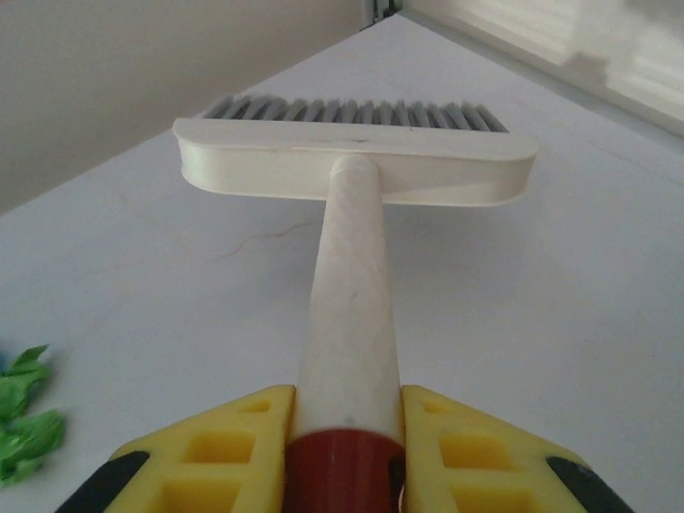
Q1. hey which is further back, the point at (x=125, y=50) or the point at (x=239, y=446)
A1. It would be the point at (x=125, y=50).

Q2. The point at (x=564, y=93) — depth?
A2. I'd say 14.0 inches.

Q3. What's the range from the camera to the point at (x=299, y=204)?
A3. Around 12.8 inches.

